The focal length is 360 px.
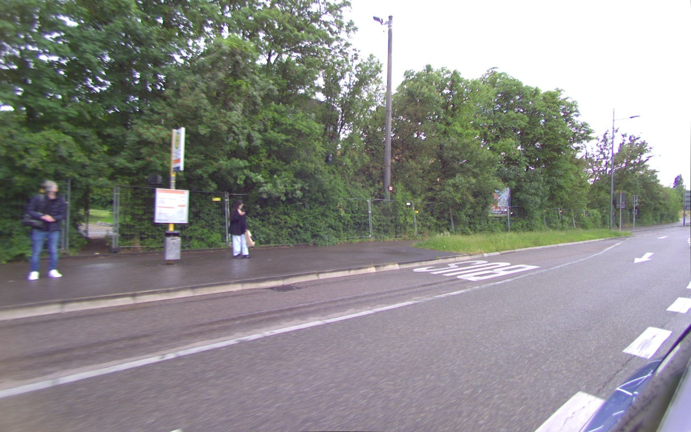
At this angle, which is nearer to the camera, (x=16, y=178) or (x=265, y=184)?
(x=16, y=178)

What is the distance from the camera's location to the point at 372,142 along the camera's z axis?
21.0m

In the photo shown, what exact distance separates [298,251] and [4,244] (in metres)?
7.83

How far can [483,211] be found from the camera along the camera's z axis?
23.5m

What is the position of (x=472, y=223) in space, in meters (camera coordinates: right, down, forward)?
(8.46, 0.71, 23.08)

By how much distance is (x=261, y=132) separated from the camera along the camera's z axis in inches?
536

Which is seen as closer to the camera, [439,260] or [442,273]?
[442,273]

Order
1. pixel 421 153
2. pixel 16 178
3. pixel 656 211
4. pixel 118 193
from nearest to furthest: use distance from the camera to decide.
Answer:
pixel 16 178 < pixel 118 193 < pixel 421 153 < pixel 656 211

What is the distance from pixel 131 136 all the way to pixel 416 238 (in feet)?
44.6

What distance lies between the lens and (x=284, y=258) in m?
10.6

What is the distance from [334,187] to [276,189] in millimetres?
2940

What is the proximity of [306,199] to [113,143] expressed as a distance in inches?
279

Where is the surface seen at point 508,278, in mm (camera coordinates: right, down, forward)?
(4186, 1590, 8921)

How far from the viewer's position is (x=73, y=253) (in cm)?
994

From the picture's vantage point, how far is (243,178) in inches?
500

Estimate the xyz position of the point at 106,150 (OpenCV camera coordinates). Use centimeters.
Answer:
(-827, -210, 1262)

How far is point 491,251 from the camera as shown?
46.9 feet

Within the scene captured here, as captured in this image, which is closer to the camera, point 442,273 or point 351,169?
point 442,273

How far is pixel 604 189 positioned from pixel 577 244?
113 ft

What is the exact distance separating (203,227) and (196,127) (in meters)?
3.48

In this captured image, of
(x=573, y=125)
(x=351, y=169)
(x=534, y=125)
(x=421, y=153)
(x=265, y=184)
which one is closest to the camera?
(x=265, y=184)

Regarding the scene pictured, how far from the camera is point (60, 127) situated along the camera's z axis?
975 centimetres

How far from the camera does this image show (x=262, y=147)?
12836mm
